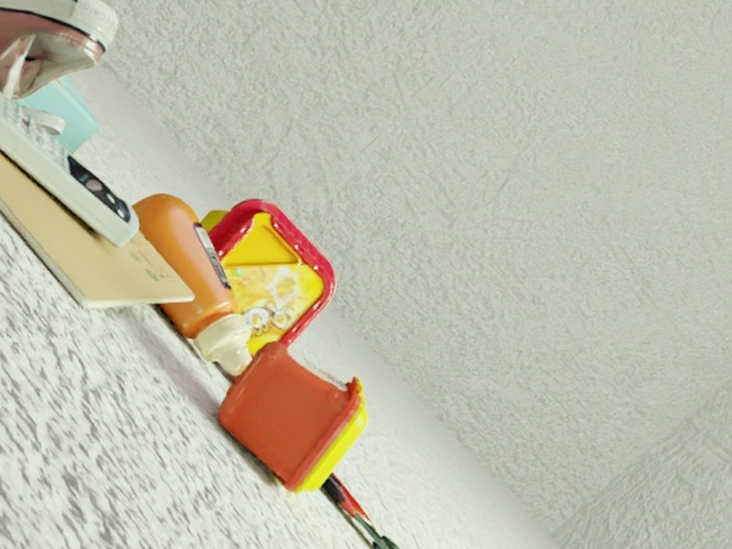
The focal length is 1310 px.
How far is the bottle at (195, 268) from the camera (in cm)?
97.7
